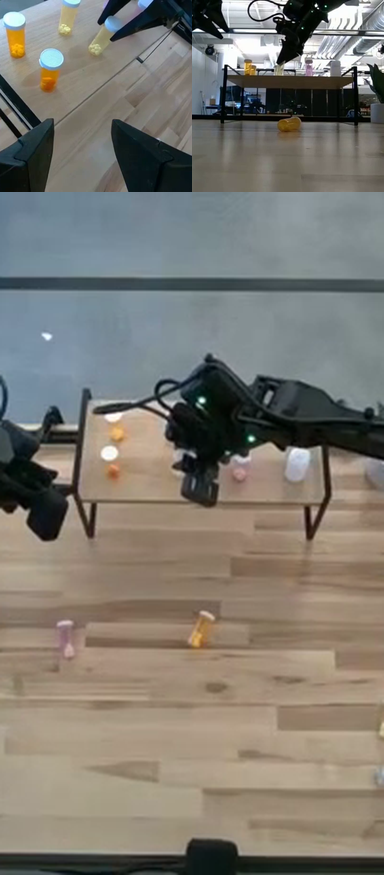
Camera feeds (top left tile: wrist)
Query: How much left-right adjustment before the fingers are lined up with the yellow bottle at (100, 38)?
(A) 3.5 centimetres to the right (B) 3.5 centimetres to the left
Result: A
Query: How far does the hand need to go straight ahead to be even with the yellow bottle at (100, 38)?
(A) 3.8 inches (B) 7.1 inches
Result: B
